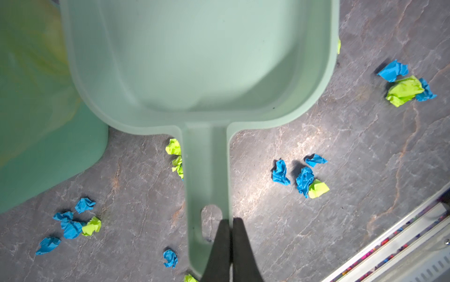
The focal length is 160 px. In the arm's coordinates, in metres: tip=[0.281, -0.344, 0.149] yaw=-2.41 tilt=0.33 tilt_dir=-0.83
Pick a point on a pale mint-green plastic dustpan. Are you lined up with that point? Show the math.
Pale mint-green plastic dustpan: at (196, 71)
Spot straight below the gripper: (226, 162)
Gap right in the picture ≈ -0.020 m
Gap up in the picture ≈ 0.092 m
Picture right, in the arm's axes = (cos(yaw), sin(yaw)) = (cos(-2.41), sin(-2.41)) = (-0.744, -0.668)
Picture up, in the arm's axes = (-sin(yaw), cos(yaw)) = (0.668, -0.744)
Move = gap right · picture right + gap up · picture up = -0.020 · (-0.744, -0.668) + 0.092 · (0.668, -0.744) = (0.076, -0.055) m
Target = tip + move = (0.281, -0.344) + (0.076, -0.055) = (0.357, -0.399) m
Distance to move = √(0.076² + (-0.055)²) = 0.094 m
Lined up (within 0.02 m)? 0.094 ≥ 0.02, so no
